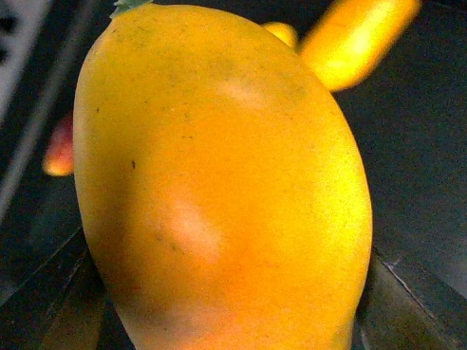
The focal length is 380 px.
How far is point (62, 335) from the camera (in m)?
0.067
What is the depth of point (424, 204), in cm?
34.9
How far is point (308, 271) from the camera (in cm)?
6.9
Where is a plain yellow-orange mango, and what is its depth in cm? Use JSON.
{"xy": [224, 193], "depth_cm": 6.7}
